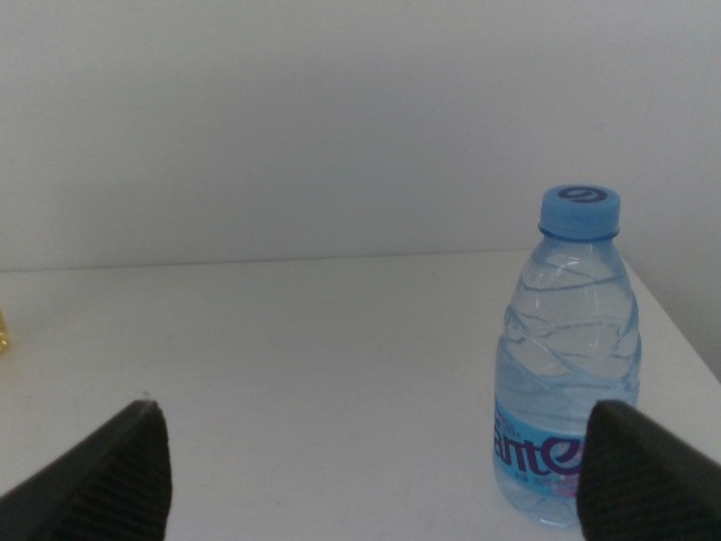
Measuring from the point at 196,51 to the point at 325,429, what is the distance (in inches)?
13.37

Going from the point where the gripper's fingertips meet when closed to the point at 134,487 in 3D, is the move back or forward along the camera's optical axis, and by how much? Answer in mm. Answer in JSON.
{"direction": "back", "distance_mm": 19}

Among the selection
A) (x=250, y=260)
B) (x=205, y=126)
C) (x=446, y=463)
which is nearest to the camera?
(x=446, y=463)

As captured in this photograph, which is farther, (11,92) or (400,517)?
(11,92)

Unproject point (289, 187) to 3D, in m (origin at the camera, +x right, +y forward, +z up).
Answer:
(-0.065, 0.619, 0.076)

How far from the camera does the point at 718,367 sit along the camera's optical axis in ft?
2.299

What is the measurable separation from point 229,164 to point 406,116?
16.4 cm

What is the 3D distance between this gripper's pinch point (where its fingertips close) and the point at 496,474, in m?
0.249

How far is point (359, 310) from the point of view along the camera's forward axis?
547 millimetres

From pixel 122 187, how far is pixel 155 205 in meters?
0.033

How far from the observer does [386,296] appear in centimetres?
56.8

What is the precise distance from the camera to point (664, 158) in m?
0.604

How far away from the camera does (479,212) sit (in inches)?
24.78

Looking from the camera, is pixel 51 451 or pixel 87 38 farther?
pixel 87 38

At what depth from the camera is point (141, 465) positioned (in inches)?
4.01

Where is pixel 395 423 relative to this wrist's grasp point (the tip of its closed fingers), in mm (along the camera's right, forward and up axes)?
(19, 297, -62)

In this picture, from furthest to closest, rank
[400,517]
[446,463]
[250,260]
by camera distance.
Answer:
[250,260] > [446,463] > [400,517]

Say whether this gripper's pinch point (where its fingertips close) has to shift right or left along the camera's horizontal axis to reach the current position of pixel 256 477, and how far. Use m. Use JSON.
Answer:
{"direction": "left", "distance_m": 0.060}

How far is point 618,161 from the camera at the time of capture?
0.606 m

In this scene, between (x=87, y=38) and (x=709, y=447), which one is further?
(x=87, y=38)

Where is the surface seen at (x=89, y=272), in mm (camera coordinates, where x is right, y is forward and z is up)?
(-248, 615, -2)

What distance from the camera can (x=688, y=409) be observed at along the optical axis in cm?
42.3

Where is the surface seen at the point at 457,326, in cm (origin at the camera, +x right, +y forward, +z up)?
(7.4, 52.1, -4.3)

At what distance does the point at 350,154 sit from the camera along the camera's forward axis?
0.605 m

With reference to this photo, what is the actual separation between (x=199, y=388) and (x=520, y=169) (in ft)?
1.121

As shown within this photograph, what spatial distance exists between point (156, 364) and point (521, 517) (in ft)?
0.869

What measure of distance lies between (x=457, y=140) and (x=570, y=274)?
33.4 centimetres
